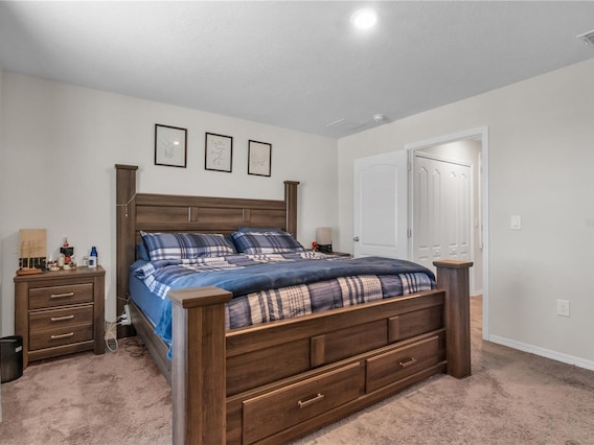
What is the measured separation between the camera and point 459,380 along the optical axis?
7.32 ft

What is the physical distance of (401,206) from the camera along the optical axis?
3.90 meters

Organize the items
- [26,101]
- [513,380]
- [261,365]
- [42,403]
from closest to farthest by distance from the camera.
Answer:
[261,365] → [42,403] → [513,380] → [26,101]

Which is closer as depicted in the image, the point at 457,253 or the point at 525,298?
the point at 525,298

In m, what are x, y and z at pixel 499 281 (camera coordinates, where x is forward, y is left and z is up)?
(3.07, -1.87, -0.55)

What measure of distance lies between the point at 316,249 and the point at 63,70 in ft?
10.5

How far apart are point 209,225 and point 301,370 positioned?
232cm

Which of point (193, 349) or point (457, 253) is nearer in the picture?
point (193, 349)

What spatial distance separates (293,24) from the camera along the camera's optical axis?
2.06 meters

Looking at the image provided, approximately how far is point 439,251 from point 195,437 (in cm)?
371

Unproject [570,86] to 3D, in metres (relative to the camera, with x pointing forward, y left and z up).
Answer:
(2.65, -2.17, 1.09)

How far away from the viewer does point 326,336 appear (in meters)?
1.73

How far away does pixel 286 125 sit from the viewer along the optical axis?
419cm

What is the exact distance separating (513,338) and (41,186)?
4.39 m

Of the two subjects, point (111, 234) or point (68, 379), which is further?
point (111, 234)

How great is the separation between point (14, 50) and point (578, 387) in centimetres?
460

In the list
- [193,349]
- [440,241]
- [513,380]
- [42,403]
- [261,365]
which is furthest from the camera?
[440,241]

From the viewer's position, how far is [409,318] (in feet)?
6.98

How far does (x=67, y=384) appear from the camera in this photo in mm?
2124

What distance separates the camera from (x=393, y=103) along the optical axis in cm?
344

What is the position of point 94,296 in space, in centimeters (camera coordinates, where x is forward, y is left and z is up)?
(262, 166, -60)

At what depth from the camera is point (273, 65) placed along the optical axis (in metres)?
2.59

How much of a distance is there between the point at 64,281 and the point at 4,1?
187 centimetres
